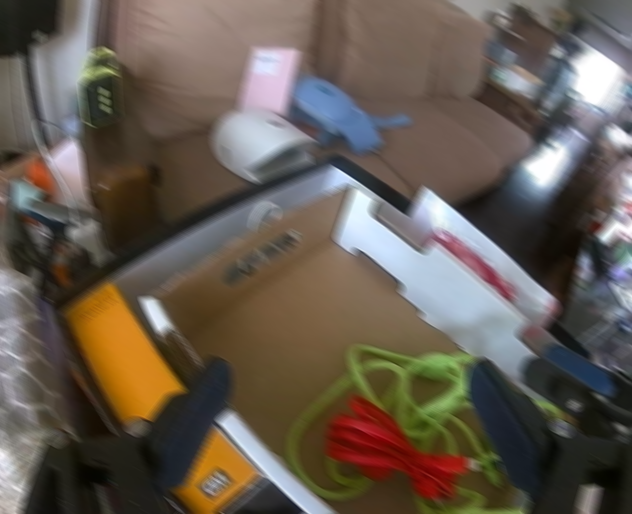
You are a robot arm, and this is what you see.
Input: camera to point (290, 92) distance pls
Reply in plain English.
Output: The distance from the camera to point (290, 92) is 27 in.
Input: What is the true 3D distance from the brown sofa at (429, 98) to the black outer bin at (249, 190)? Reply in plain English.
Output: The brown sofa at (429, 98) and the black outer bin at (249, 190) are 52 in apart.
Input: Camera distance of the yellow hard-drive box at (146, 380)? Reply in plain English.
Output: Along the camera's viewing axis, the yellow hard-drive box at (146, 380) is 5 in out.
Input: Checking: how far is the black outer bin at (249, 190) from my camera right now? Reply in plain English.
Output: The photo places the black outer bin at (249, 190) at a depth of 10 in.
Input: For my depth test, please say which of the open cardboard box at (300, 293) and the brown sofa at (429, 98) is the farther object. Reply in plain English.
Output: Of the open cardboard box at (300, 293) and the brown sofa at (429, 98), the one farther from the camera is the brown sofa.
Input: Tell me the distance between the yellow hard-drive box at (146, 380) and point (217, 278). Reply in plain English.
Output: As the crow flies, the yellow hard-drive box at (146, 380) to point (217, 278) is 3 in.
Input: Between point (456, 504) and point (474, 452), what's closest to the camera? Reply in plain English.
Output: Depth-wise, of point (456, 504) and point (474, 452), the nearer is point (456, 504).
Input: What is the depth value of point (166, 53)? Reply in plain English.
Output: Point (166, 53) is at a depth of 22 in.
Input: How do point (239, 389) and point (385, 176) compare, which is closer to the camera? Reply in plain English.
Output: Depth-wise, of point (239, 389) and point (385, 176), the nearer is point (239, 389).
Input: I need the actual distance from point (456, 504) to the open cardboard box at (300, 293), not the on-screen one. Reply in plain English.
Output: The straight-line distance between point (456, 504) and the open cardboard box at (300, 293) is 8 in.
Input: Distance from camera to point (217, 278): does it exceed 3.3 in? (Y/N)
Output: Y.
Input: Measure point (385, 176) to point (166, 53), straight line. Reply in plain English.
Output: Measured in 3D, the distance from point (385, 176) to point (166, 53) is 24 in.
